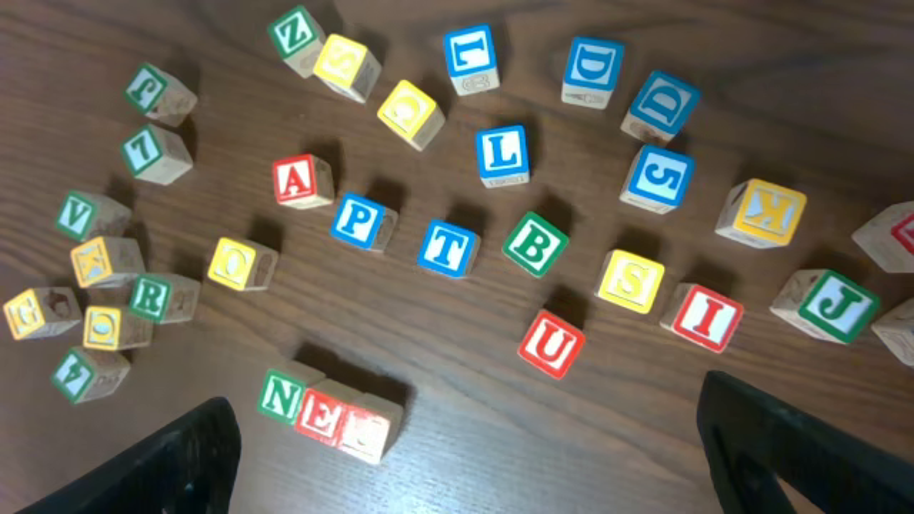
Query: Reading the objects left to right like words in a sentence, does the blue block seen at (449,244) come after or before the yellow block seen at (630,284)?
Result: Before.
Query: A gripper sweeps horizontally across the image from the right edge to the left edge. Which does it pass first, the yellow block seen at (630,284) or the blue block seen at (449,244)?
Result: The yellow block.
